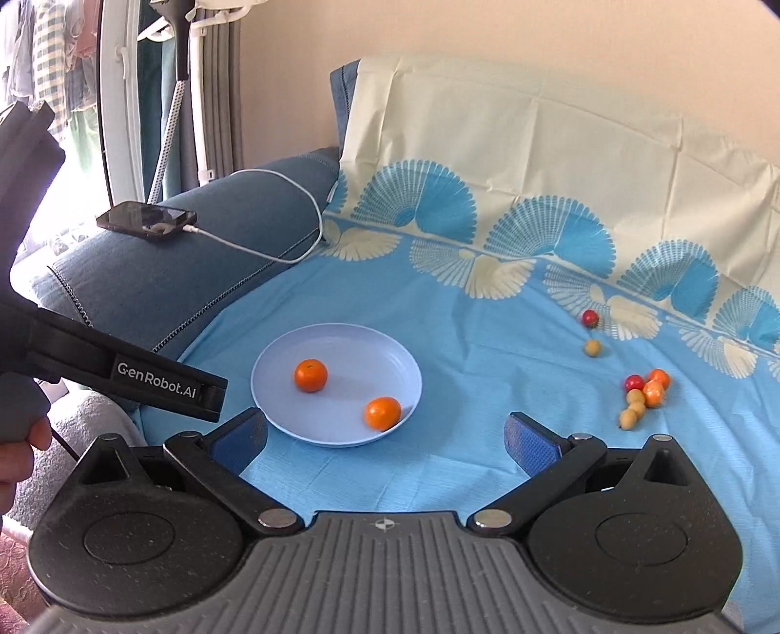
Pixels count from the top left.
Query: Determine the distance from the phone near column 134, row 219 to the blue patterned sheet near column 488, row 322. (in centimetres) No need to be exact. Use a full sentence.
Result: The actual distance between the phone near column 134, row 219 and the blue patterned sheet near column 488, row 322 is close to 56 cm.
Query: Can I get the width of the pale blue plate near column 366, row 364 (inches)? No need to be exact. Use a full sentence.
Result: The width across the pale blue plate near column 366, row 364 works out to 8 in.
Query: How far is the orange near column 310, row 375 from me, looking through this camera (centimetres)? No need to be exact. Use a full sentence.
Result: From the lens, the orange near column 310, row 375 is about 41 cm away.
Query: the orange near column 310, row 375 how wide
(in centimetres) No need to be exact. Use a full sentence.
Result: The width of the orange near column 310, row 375 is 4 cm.
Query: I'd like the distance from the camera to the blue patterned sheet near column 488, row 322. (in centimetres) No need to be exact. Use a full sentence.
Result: From the lens, the blue patterned sheet near column 488, row 322 is about 57 cm away.
